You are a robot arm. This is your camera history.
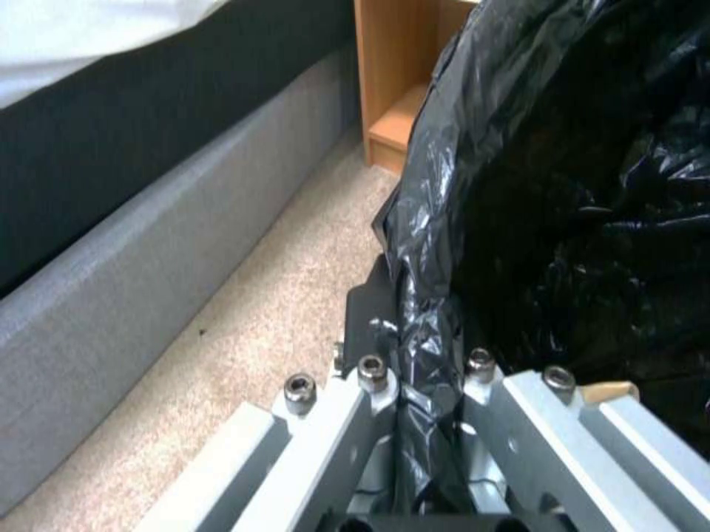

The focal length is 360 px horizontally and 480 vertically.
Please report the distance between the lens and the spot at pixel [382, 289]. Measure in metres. The image puts the spot at pixel [382, 289] at a depth of 0.127 m.
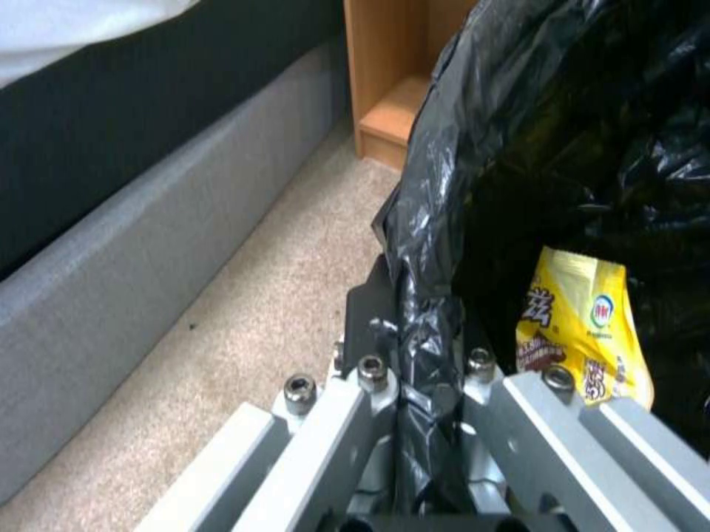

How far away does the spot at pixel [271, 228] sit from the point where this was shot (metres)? From the viewpoint of this photo, the spot at pixel [271, 228] is 0.689 m away.
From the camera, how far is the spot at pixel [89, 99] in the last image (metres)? Looking through the camera, the spot at pixel [89, 99] in the last image is about 0.382 m away.
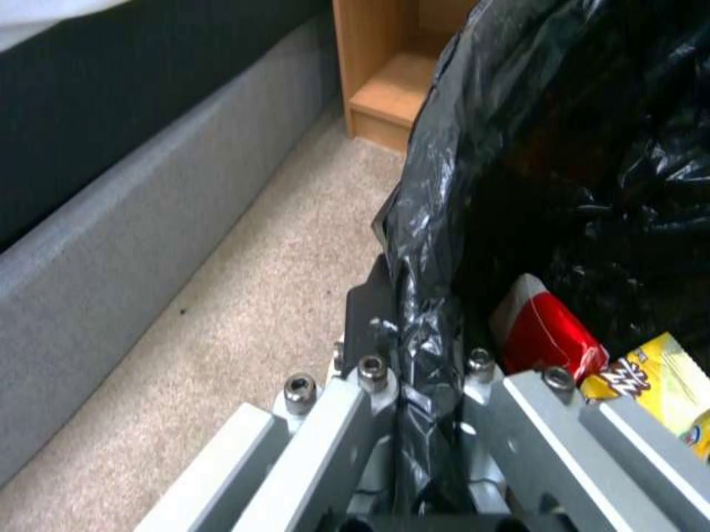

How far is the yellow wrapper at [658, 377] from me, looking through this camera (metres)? The image puts the yellow wrapper at [658, 377] at a depth of 0.187 m.
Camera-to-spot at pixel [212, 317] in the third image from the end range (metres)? The depth of the spot at pixel [212, 317] in the third image from the end is 0.600 m.
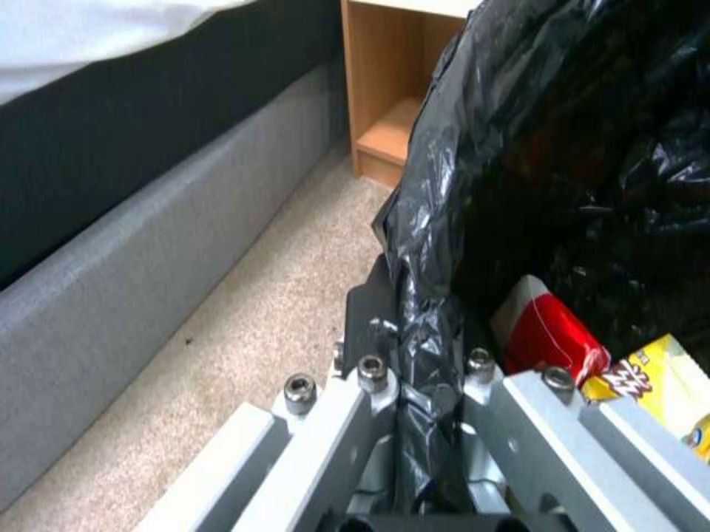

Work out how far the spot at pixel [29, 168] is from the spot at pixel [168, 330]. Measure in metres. The actual distance between the spot at pixel [29, 168] and the spot at pixel [168, 330] is close to 0.261 m.
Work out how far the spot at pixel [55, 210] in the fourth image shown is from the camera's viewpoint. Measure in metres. From the lens, the spot at pixel [55, 210] in the fourth image shown is about 0.396 m away.
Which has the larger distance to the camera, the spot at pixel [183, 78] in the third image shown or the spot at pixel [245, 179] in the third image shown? Given the spot at pixel [183, 78] in the third image shown and the spot at pixel [245, 179] in the third image shown, the farther one from the lens is the spot at pixel [245, 179] in the third image shown.
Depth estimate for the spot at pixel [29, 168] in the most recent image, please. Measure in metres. From the lens, the spot at pixel [29, 168] in the most recent image is about 0.363 m away.
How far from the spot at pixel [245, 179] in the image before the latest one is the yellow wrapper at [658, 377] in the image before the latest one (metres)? The estimated distance from the spot at pixel [245, 179] in the image before the latest one to the yellow wrapper at [658, 377] in the image before the latest one is 0.609 m.
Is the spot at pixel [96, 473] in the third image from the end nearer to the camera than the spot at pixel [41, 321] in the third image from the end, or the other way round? Measured from the camera, the closer of the spot at pixel [41, 321] in the third image from the end and the spot at pixel [96, 473] in the third image from the end is the spot at pixel [41, 321] in the third image from the end.
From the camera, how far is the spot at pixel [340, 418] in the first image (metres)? Seen from the camera, the spot at pixel [340, 418] in the first image lies at a depth of 0.081 m.
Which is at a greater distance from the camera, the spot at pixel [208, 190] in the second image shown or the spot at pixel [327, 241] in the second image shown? From the camera's viewpoint, the farther of the spot at pixel [208, 190] in the second image shown and the spot at pixel [327, 241] in the second image shown is the spot at pixel [327, 241] in the second image shown.
